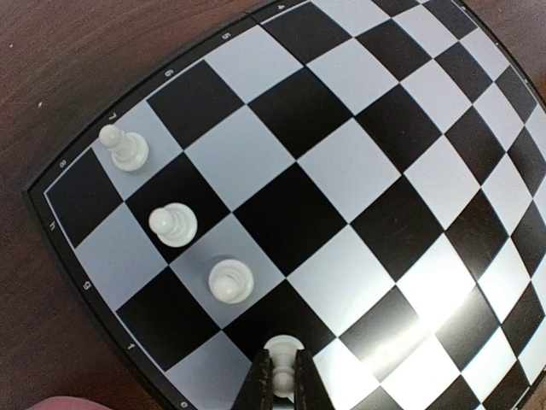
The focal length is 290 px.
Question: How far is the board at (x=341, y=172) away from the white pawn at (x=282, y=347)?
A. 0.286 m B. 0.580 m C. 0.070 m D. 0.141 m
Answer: C. 0.070 m

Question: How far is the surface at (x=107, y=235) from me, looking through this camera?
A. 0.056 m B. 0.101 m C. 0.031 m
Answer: B. 0.101 m

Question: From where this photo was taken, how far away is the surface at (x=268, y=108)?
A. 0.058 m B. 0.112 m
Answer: B. 0.112 m

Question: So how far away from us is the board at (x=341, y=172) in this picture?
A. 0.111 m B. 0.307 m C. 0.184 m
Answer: A. 0.111 m

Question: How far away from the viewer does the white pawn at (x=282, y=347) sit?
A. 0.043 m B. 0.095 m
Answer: B. 0.095 m

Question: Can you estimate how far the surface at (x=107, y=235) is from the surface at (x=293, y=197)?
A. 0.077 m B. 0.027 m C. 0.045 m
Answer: A. 0.077 m

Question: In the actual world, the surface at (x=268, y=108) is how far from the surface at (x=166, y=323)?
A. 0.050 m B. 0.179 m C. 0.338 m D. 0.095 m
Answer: D. 0.095 m

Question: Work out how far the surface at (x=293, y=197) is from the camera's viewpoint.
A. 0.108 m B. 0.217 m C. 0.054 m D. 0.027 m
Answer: A. 0.108 m

